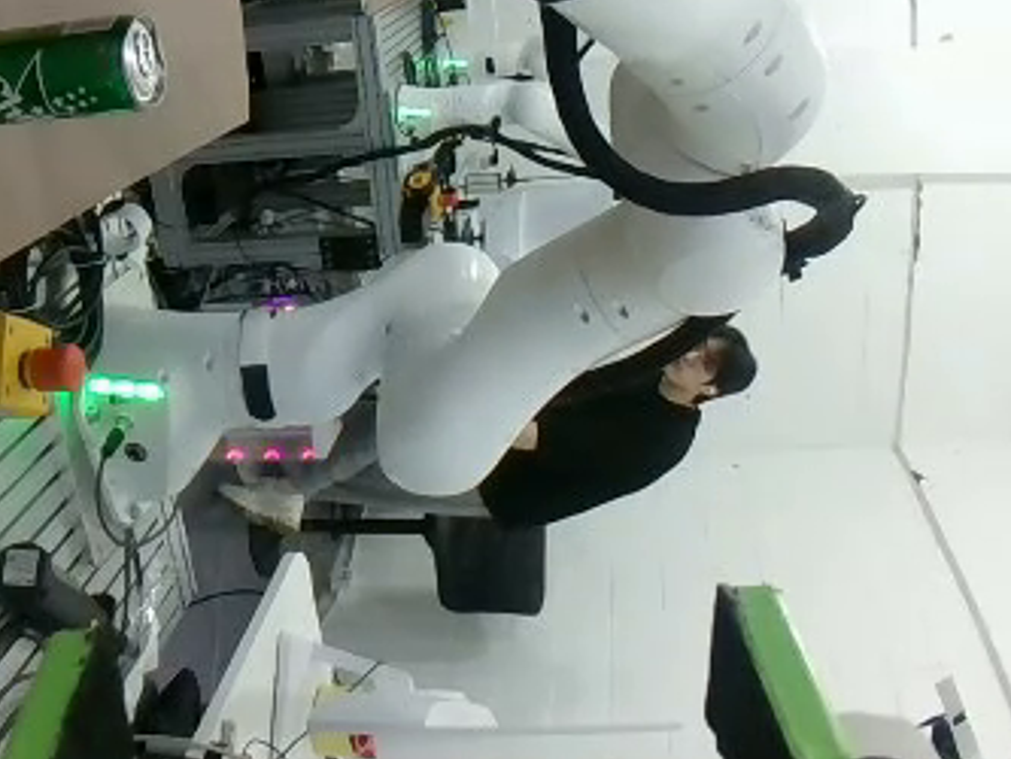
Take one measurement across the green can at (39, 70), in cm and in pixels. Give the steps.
Physical size ≈ 4.9 cm
Endpoints: (34, 29), (45, 120)
Size in pixels = sqrt((45 - 34)^2 + (120 - 29)^2) = 92 px
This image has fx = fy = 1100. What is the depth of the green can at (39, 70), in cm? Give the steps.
Depth = focal length * physical size / size in pixels = 1100 * 4.9 / 92 = 58.6 cm
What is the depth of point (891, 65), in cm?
388.9
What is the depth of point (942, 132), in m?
3.918
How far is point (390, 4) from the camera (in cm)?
269.8
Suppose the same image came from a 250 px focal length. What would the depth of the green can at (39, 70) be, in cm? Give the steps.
Depth = focal length * physical size / size in pixels = 250 * 4.9 / 92 = 13.3 cm
